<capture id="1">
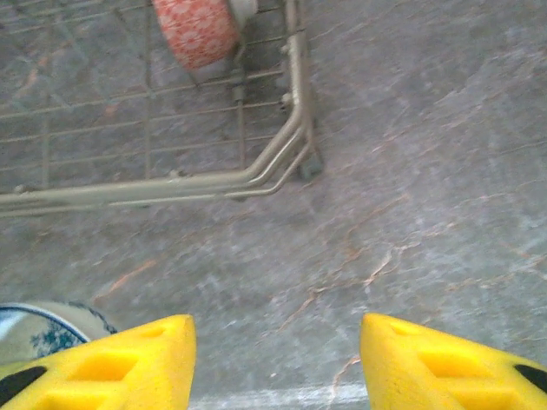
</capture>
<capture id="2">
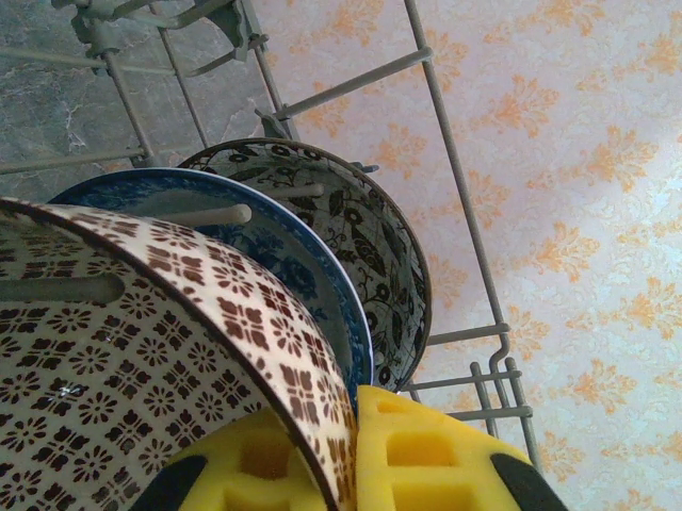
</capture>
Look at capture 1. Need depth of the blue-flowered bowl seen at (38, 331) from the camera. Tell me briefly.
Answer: Looks like 16.8 cm.
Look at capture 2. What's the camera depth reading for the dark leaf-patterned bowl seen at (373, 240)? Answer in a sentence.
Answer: That's 15.0 cm.
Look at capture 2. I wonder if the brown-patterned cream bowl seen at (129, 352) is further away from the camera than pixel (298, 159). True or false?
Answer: false
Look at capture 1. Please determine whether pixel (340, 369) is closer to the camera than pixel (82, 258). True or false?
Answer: true
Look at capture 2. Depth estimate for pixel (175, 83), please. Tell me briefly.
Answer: About 27.8 cm from the camera.
